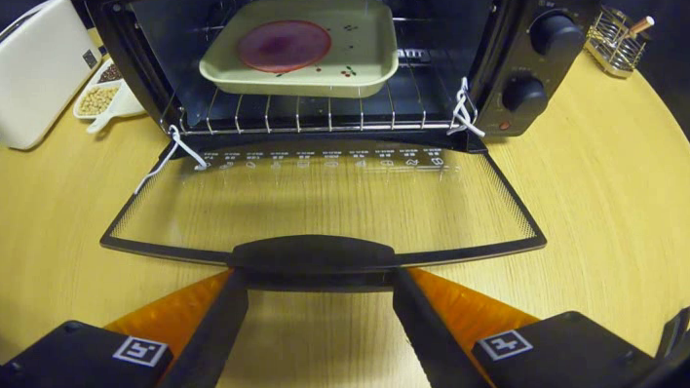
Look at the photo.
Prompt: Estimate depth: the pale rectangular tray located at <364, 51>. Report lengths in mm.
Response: 233 mm

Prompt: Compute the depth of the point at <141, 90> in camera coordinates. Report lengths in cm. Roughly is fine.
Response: 19 cm

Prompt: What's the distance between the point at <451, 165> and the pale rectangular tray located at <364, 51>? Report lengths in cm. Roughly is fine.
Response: 14 cm

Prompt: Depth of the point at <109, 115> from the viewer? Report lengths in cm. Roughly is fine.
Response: 28 cm

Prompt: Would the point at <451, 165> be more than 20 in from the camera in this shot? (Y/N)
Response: N

